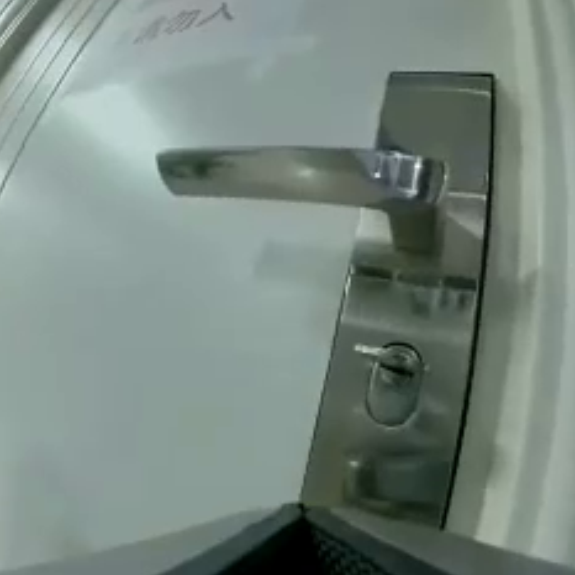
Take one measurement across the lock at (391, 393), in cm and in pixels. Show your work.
Actual size ≈ 3.8 cm
Edges: (389, 346), (394, 425)
Apparent size = sqrt((394 - 389)^2 + (425 - 346)^2) = 79 px
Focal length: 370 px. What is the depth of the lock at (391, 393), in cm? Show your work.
Distance from the camera = focal length * actual size / apparent size = 370 * 3.8 / 79 = 17.8 cm
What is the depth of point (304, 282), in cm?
21.3
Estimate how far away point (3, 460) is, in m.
0.257
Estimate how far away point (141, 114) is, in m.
0.303
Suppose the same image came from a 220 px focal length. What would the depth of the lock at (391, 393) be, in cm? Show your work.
Distance from the camera = focal length * actual size / apparent size = 220 * 3.8 / 79 = 10.6 cm
